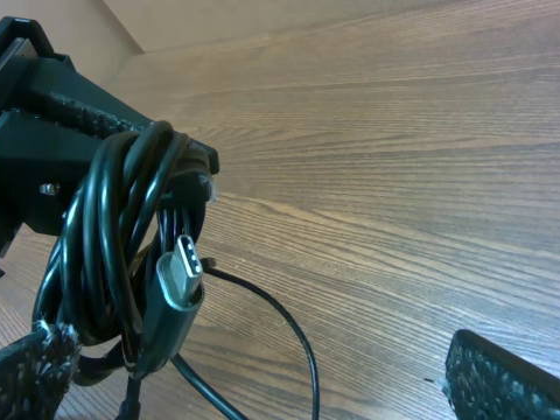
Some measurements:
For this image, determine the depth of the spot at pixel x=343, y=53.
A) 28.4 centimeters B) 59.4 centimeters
B
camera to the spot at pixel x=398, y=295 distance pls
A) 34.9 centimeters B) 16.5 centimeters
A
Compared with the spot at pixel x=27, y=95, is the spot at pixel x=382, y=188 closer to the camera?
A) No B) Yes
A
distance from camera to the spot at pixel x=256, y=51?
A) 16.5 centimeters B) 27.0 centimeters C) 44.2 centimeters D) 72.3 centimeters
D
